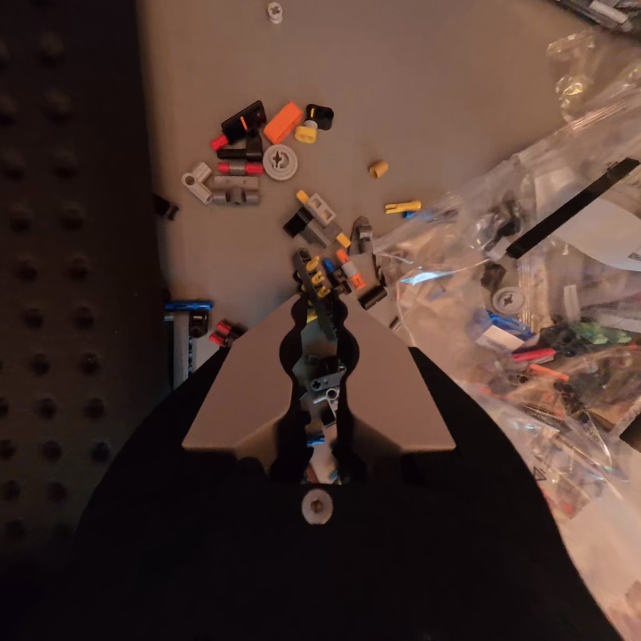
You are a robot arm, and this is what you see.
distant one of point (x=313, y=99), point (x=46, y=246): Point (x=313, y=99)
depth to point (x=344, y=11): 15 cm
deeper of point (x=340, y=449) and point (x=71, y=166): Point (x=340, y=449)
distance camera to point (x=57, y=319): 13 cm
